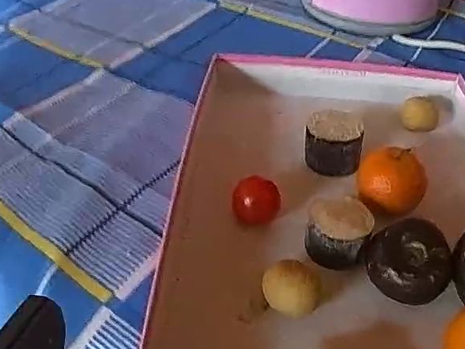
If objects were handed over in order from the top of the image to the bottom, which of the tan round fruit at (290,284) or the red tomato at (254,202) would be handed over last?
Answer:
The tan round fruit.
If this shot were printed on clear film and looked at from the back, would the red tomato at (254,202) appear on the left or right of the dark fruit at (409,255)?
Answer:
Right.
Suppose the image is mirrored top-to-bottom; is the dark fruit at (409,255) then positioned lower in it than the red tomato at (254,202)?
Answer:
No.
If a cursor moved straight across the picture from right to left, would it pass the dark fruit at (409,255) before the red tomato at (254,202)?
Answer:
Yes.
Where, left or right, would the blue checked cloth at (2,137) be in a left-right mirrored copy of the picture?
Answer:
Right.
